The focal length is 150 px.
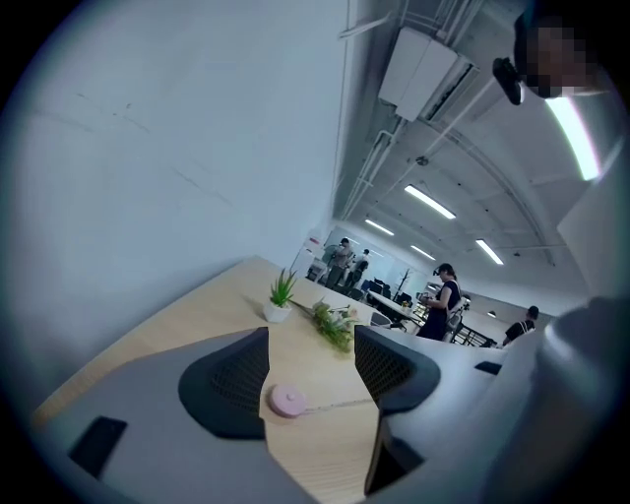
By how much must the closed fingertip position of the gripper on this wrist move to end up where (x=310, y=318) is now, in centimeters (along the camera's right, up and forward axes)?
(-1.9, -15.4, 34.9)

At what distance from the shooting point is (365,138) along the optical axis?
8.186ft

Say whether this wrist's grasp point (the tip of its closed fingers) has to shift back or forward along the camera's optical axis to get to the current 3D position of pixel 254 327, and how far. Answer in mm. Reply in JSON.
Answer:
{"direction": "forward", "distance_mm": 181}

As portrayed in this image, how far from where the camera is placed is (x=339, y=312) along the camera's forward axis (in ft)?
1.48

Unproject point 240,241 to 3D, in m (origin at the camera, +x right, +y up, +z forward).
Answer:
(-0.400, 0.070, 0.765)

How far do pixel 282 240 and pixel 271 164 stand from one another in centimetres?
86.6

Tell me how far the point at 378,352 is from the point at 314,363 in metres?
0.27

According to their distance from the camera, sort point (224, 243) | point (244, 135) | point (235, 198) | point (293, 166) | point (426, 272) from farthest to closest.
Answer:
1. point (426, 272)
2. point (293, 166)
3. point (224, 243)
4. point (235, 198)
5. point (244, 135)

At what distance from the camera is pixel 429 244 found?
14.056ft

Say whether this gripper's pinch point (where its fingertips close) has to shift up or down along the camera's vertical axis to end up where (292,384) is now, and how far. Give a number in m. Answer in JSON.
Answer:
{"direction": "down", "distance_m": 0.155}

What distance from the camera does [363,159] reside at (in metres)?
2.98

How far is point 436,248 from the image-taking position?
166.24 inches

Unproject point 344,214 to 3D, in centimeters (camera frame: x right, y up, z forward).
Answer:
(94.5, 126.8, 453.8)

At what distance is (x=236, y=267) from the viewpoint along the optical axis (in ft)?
1.87

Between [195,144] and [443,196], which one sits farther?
[443,196]

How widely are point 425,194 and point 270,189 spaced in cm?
309.8

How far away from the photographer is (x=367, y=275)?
4.43 metres

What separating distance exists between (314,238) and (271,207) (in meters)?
1.96

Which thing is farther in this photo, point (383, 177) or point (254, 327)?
point (383, 177)

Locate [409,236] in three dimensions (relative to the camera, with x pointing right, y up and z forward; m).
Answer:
(3.187, 0.587, 4.434)

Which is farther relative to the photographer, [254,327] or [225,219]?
[225,219]

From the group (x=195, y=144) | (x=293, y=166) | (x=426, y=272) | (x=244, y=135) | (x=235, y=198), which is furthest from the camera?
(x=426, y=272)

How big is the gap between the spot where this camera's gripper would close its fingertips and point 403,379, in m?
0.07

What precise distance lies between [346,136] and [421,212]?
3.48 m

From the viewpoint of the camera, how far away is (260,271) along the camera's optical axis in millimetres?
677

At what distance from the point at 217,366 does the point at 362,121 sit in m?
3.06

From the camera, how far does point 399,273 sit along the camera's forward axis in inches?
168.86
